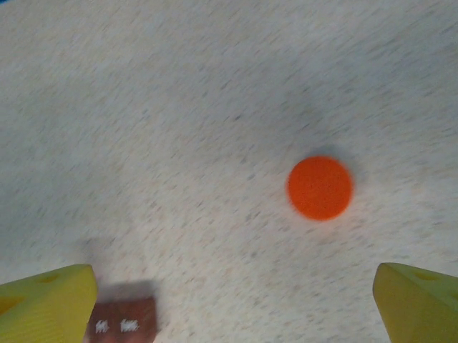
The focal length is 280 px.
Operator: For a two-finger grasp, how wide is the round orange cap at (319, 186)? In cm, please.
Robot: Approximately 5 centimeters.
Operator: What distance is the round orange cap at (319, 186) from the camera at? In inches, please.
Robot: Approximately 9 inches.
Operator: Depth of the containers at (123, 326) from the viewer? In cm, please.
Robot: Approximately 24 centimeters.
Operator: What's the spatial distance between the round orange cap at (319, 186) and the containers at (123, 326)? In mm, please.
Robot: Approximately 201 millimeters.
